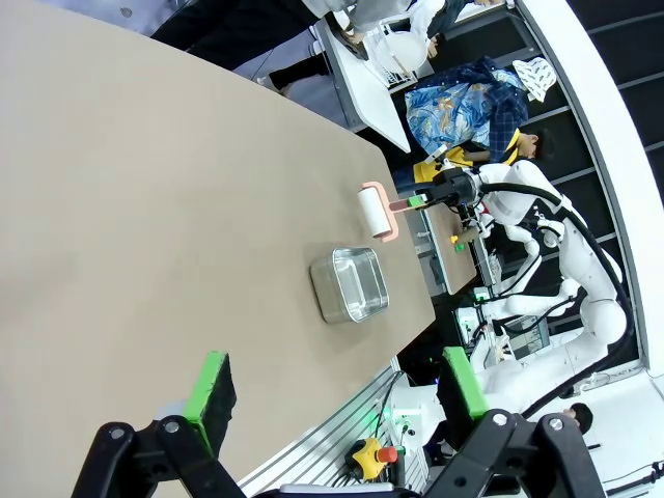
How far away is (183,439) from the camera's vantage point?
9.0 cm

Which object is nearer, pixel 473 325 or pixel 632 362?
pixel 473 325

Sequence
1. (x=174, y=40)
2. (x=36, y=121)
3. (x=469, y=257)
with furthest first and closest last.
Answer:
(x=469, y=257) → (x=174, y=40) → (x=36, y=121)

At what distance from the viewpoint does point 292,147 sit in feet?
2.32

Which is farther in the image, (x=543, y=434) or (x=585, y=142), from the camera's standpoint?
(x=585, y=142)

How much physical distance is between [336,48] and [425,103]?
2.248 feet

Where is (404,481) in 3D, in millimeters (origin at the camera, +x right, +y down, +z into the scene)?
(194, 602, 861)

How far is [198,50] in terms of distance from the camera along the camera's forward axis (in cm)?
108.4

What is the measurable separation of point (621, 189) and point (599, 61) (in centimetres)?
155.5

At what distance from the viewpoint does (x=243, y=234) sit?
0.51 metres

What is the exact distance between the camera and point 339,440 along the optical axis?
783mm

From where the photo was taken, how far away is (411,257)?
3.704ft

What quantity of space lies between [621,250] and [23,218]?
16.096 feet

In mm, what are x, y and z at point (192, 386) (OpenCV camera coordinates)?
(-145, 138, 361)

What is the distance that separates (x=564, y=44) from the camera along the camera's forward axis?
339.2 centimetres

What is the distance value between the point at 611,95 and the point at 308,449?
15.495ft

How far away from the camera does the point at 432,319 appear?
3.744 feet

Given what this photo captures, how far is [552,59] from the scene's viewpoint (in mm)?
3547

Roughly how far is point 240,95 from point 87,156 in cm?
33.9

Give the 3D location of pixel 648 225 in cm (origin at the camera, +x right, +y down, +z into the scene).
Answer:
(361.3, -32.8, 317.9)

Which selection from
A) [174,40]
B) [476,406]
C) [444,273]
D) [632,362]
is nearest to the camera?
[476,406]

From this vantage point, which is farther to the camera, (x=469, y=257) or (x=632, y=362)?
(x=632, y=362)

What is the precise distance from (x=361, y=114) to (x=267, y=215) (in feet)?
2.70
